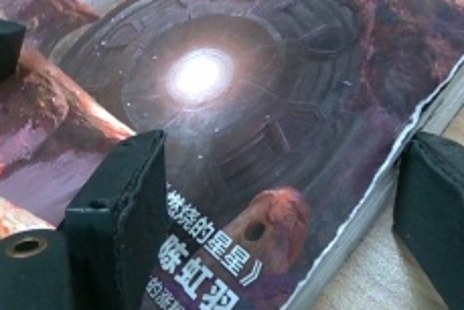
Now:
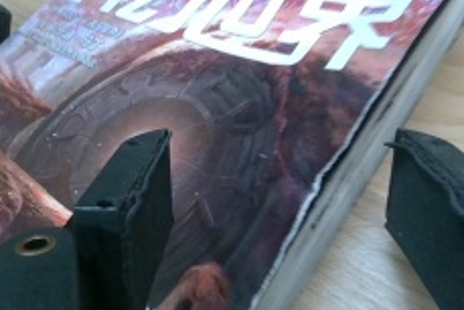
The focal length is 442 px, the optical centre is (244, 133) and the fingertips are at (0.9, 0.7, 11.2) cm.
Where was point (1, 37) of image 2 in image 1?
out of view
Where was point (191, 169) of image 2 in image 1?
[260, 91]
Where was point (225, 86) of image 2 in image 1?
[299, 8]
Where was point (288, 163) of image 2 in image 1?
[378, 92]
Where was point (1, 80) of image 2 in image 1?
out of view
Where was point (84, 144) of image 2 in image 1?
[137, 56]
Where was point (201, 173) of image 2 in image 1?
[272, 96]
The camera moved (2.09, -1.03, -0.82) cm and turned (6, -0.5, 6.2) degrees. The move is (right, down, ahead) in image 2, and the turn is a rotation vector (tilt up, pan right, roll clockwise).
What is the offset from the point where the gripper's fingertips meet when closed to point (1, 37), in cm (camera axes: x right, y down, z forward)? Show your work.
Match in image 1: out of view, so can't triangulate
Depth ≈ 21.5 cm
Right of the camera = (x - centre x) · depth / focal length = (1 - 244) · 21.5 / 442 = -11.8 cm
Down from the camera = (y - centre y) · depth / focal length = (37 - 133) · 21.5 / 442 = -4.7 cm
Offset = (right, down, depth) - fingertips = (-11.8, -4.7, 21.5) - (0.9, 0.7, 11.2) = (-12.7, -5.4, 10.3) cm
If I closed now, would that point be between the fingertips? no
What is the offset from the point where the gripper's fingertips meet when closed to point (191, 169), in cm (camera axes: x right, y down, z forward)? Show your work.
Match in image 1: (260, 91)
Lens distortion: small
With the camera's turn undone = (260, 91) rotated by (-6, 0.5, -6.2) degrees = (262, 136)
Parallax in x = 262 - 191 = 71 px
Pixels from centre = 262 - 244 = 18 px
Depth = (focal length · move right - pixels from centre · move ahead) / parallax = (442 · 2.09 - 18 · (-0.82)) / 71 = (923.78 - (-14.76)) / 71 = 938.54 / 71 = 13.2 cm
Right of the camera = (x - centre x) · depth / focal length = (191 - 244) · 13.2 / 442 = -1.6 cm
Down from the camera = (y - centre y) · depth / focal length = (169 - 133) · 13.2 / 442 = 1.1 cm
Offset = (right, down, depth) - fingertips = (-1.6, 1.1, 13.2) - (0.9, 0.7, 11.2) = (-2.5, 0.4, 2.0) cm
If I closed now, would that point be between the fingertips? no
